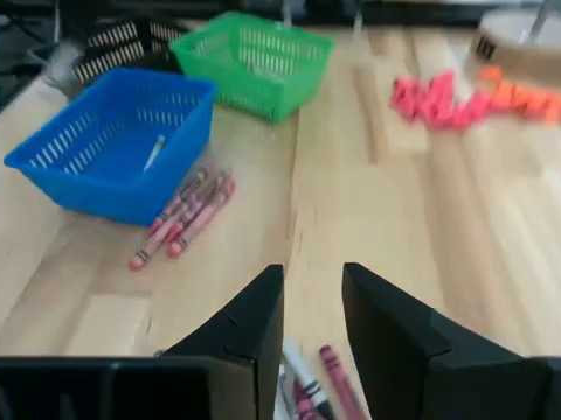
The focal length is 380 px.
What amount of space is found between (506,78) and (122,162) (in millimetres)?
461

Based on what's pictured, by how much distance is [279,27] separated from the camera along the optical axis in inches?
17.36

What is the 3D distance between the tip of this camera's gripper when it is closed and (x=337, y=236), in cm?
19.4

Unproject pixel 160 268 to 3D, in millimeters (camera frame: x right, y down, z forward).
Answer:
(-88, 43, 279)

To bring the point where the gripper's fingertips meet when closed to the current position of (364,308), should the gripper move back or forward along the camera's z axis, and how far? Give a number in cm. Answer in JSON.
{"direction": "back", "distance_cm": 2.4}

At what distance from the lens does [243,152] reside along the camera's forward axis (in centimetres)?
37.3

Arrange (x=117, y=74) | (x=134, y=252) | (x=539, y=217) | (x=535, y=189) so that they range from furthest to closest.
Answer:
(x=117, y=74), (x=535, y=189), (x=539, y=217), (x=134, y=252)

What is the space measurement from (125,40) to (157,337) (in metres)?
0.406

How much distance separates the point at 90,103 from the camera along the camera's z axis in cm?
34.5

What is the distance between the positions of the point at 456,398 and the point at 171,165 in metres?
0.282

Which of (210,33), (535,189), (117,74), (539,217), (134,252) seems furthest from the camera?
(210,33)

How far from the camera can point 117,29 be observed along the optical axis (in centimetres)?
47.6

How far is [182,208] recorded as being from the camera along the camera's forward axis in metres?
0.312

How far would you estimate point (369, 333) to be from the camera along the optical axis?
0.082m

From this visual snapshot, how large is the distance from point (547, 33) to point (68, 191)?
58.1cm

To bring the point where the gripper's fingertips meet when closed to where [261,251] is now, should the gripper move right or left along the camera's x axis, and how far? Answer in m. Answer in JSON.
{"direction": "left", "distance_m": 0.026}

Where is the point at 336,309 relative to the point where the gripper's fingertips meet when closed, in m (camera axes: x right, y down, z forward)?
(0.026, 0.048, 0.147)

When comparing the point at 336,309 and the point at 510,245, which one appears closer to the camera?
the point at 336,309

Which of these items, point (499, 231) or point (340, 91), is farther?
point (340, 91)

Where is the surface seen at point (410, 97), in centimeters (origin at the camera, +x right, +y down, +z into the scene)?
(14.5, -12.6, 42.2)

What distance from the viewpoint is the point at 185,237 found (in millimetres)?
293

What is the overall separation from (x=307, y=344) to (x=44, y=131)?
0.859ft

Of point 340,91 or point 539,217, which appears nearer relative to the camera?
point 539,217

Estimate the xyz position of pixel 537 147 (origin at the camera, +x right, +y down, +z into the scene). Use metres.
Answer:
(0.258, -0.063, 0.377)

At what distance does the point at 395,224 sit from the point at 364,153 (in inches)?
3.67

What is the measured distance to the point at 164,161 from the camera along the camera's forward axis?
0.287m

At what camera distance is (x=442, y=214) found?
0.315 meters
